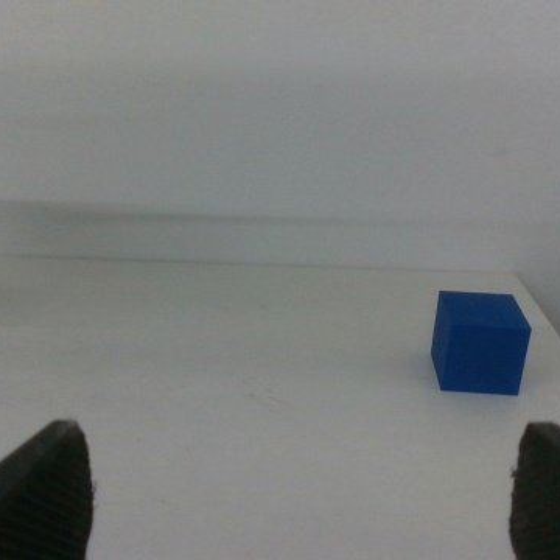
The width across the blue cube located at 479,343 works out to 62 millimetres.
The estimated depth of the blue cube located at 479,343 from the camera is 465 millimetres.
